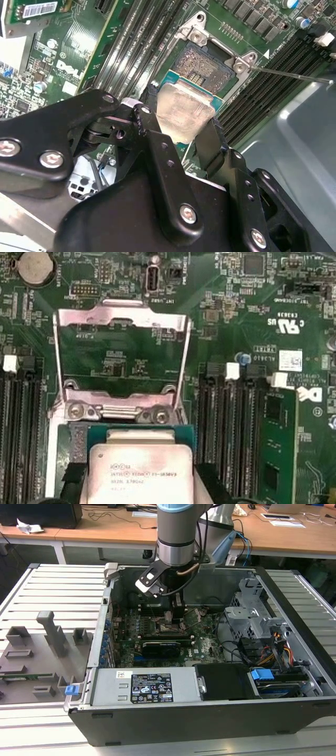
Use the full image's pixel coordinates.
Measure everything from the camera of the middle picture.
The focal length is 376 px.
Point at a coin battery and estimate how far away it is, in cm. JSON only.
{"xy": [34, 267], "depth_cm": 20.7}
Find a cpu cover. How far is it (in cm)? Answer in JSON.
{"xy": [122, 319], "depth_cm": 21.0}
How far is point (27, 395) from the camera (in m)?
0.21
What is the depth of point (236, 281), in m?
0.21
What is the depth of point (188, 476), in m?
0.15
